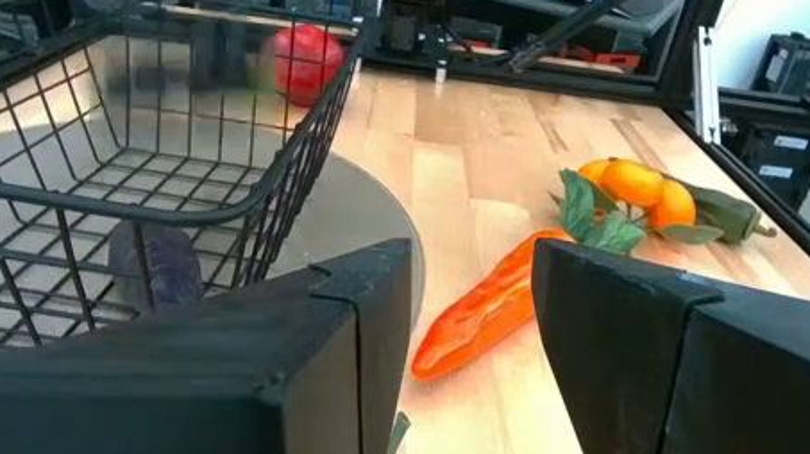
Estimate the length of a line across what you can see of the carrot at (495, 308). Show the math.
True size ≈ 3.7 cm
Edge pixels: (474, 286), (514, 329)
Size in pixels = sqrt((514 - 474)^2 + (329 - 286)^2) = 59 px
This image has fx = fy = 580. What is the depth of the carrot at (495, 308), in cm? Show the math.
Depth = focal length * true size / size in pixels = 580 * 3.7 / 59 = 36.4 cm
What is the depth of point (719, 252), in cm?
47.6
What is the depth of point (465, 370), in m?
0.348
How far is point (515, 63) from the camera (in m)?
0.764
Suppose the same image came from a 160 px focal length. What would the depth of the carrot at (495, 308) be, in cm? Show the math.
Depth = focal length * true size / size in pixels = 160 * 3.7 / 59 = 10.0 cm
